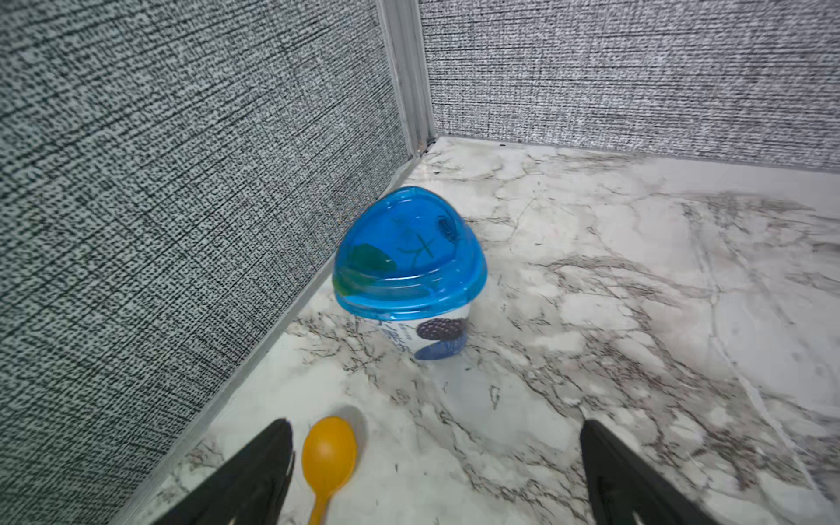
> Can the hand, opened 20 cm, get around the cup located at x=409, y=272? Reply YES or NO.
YES
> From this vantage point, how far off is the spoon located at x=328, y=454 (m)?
0.197 m
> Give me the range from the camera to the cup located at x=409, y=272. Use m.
0.161 m
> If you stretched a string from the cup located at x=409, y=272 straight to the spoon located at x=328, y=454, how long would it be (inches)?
5.2 in
